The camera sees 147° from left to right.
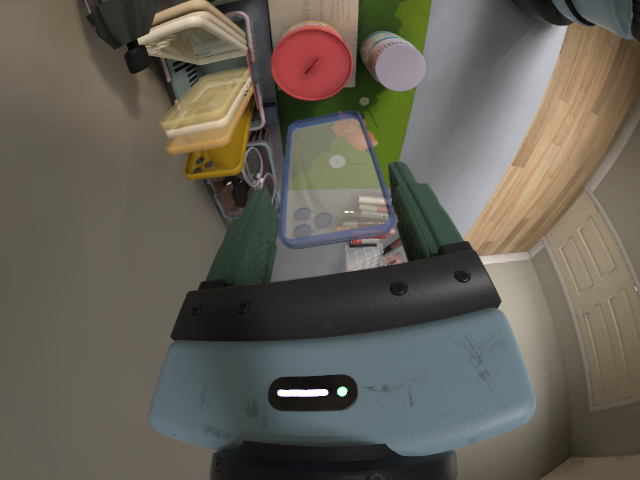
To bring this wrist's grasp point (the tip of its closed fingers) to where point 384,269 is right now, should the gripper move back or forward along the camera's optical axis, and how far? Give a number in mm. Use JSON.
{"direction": "back", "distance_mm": 85}

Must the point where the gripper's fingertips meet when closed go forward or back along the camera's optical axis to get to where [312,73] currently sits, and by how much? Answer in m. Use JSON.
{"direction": "forward", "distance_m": 0.058}

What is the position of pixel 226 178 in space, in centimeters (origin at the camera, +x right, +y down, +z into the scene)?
(-14.0, -9.2, 34.8)

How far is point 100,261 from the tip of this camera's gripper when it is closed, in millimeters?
198

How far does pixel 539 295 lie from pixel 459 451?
1.885 meters

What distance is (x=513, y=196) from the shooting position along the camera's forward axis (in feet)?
5.092

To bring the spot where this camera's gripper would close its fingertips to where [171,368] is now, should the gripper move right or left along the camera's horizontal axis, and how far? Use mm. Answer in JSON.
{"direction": "left", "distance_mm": 48}

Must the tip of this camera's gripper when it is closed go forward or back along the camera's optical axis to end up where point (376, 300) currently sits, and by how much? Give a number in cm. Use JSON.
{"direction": "back", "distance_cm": 9.1}

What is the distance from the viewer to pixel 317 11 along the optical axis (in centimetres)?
20.3

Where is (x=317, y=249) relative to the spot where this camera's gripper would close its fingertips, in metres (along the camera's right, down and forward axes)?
(-0.013, 0.053, 0.504)

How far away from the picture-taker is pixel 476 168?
0.426 meters

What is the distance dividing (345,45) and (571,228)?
2.918 meters

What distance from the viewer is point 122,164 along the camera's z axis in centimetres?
18.0

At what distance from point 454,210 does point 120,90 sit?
64.4 centimetres

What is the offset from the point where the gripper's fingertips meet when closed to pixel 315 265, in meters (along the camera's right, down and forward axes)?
(-0.019, 0.103, 0.576)

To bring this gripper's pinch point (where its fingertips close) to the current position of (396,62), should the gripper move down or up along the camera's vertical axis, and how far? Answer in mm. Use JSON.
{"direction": "up", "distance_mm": 156}

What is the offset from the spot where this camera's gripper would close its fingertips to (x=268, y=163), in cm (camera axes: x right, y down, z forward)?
(-8.6, -9.0, 21.8)

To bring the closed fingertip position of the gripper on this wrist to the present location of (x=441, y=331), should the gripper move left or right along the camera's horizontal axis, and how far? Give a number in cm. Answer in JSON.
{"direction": "right", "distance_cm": 2.0}

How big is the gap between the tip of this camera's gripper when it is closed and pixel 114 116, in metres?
0.217

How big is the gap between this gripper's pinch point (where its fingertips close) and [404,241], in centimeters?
5.6
